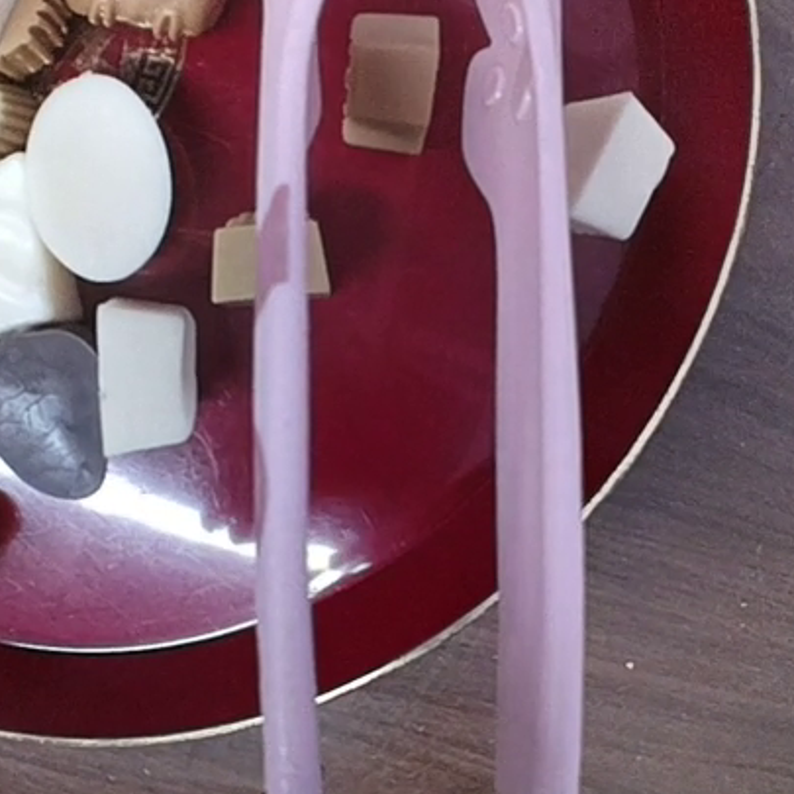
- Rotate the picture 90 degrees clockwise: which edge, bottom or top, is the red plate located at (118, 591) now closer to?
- top
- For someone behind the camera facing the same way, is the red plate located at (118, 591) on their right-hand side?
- no
